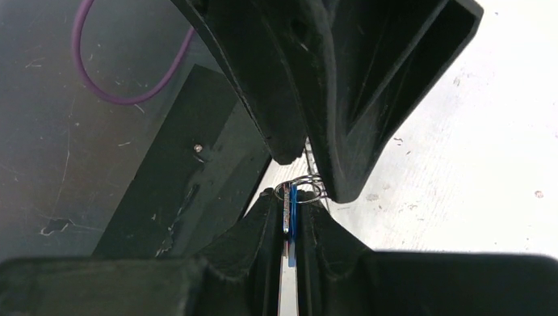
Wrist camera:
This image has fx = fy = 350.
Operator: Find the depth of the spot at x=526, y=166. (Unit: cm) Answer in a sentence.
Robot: The spot at x=526, y=166 sits 30.6 cm from the camera.
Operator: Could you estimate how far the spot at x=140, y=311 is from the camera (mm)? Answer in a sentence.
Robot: From the viewpoint of this photo, the spot at x=140, y=311 is 31 mm away.
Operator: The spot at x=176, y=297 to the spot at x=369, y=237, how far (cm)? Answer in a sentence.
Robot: The Euclidean distance from the spot at x=176, y=297 to the spot at x=369, y=237 measures 31.1 cm.
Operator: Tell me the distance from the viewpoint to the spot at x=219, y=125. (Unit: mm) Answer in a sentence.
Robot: In camera coordinates, the spot at x=219, y=125 has a depth of 388 mm.
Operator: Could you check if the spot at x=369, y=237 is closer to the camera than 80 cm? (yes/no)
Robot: yes
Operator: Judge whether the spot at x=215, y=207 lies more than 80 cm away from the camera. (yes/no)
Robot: no
